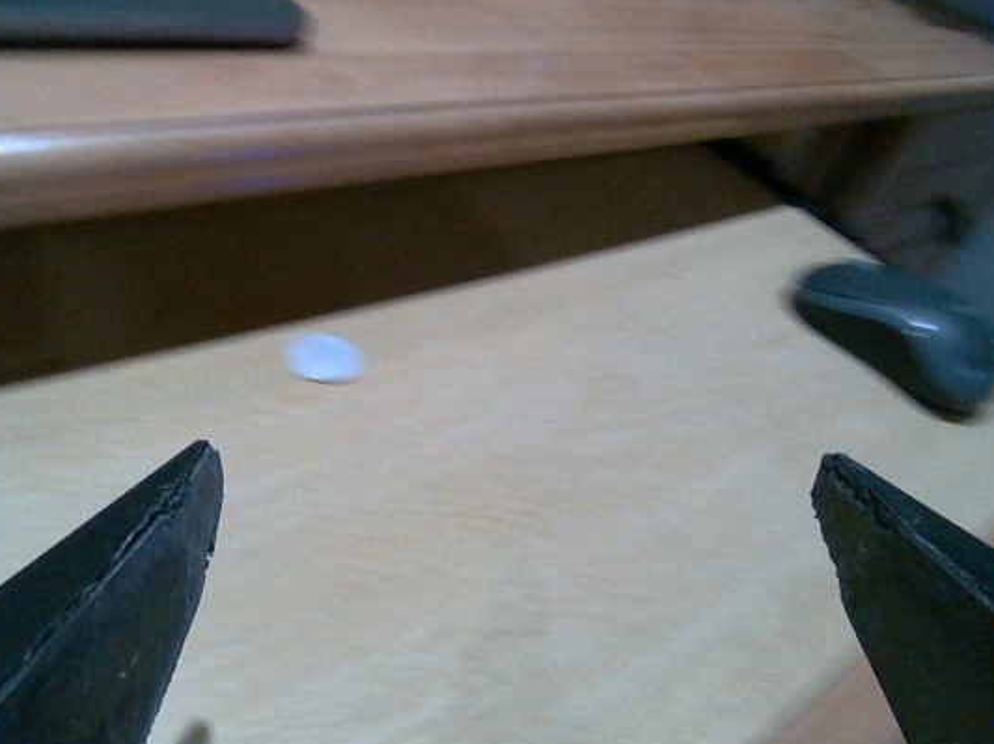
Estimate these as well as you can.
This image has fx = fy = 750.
1. What's the forward offset of the mouse from the fingertips along the tool axis?
1. 47 millimeters
2. 474 millimeters
3. 220 millimeters
4. 102 millimeters
3
2. Is the tool tip left of the mouse?
1. Yes
2. No
1
